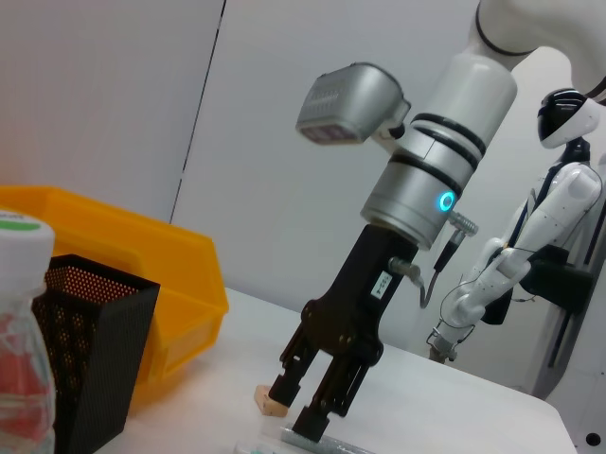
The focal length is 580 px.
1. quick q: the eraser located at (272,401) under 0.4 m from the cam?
No
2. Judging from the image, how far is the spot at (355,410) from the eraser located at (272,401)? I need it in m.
0.100
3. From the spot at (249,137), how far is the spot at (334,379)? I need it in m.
0.508
